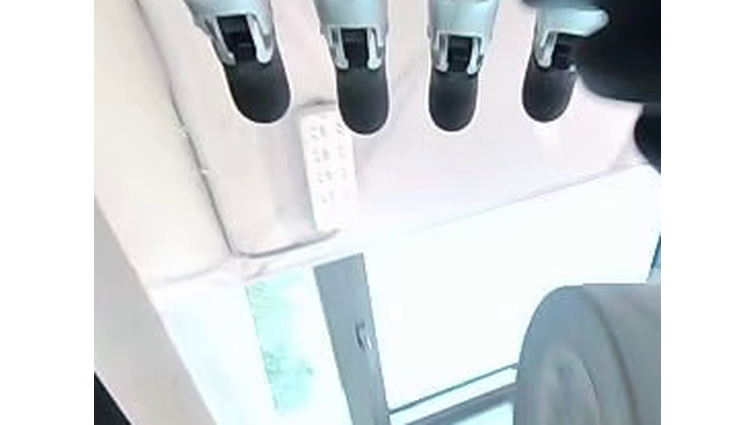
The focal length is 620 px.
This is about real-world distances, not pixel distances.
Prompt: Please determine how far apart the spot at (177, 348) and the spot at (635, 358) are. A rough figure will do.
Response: approximately 33 centimeters

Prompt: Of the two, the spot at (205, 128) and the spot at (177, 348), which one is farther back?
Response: the spot at (205, 128)

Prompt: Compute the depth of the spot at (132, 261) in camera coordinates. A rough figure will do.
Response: approximately 34 centimeters

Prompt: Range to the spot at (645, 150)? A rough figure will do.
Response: approximately 7 centimeters

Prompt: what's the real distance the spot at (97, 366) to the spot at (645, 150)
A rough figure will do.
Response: approximately 38 centimeters

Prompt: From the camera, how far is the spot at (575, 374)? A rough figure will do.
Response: approximately 14 centimeters

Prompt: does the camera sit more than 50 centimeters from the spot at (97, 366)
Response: no

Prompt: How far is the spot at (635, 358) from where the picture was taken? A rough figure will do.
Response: approximately 13 centimeters

